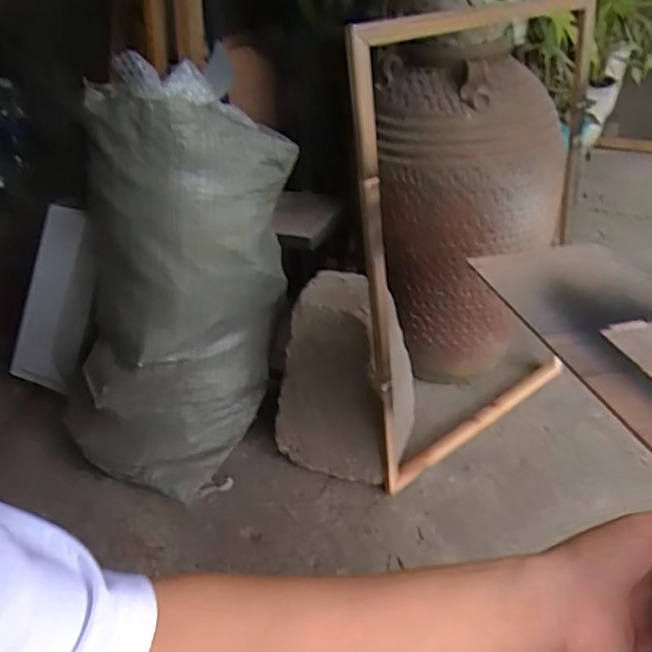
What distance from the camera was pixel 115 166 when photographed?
0.839 m

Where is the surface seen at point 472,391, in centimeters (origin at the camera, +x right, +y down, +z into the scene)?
(30.0, 13.5, 125.8)

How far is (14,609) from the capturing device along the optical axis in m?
0.277

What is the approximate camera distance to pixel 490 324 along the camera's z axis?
109.2 centimetres

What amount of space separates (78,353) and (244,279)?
0.391 metres

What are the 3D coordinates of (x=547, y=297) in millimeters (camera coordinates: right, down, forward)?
(289, -37, 798)

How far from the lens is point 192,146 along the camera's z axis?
2.653ft

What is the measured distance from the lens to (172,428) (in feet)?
3.328

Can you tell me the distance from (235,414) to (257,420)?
74mm

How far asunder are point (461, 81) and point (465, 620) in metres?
0.882

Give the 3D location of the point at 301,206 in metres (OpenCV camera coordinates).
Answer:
(-0.048, -0.233, 1.194)

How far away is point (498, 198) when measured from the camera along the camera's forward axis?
0.937 meters

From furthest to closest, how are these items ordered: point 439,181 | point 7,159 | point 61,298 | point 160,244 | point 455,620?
point 7,159 > point 61,298 > point 439,181 > point 160,244 > point 455,620

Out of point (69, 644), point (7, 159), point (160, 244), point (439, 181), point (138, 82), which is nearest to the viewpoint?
point (69, 644)

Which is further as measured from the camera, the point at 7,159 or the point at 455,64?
the point at 7,159

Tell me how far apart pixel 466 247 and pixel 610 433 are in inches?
17.05

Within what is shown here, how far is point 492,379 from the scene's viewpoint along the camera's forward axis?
1.239 meters

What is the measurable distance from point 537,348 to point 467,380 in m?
0.151

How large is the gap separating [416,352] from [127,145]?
644 millimetres

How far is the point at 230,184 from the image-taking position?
0.877 metres

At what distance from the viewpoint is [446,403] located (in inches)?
49.60

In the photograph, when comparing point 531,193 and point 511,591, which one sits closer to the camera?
point 511,591

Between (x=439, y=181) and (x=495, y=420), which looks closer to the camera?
(x=439, y=181)
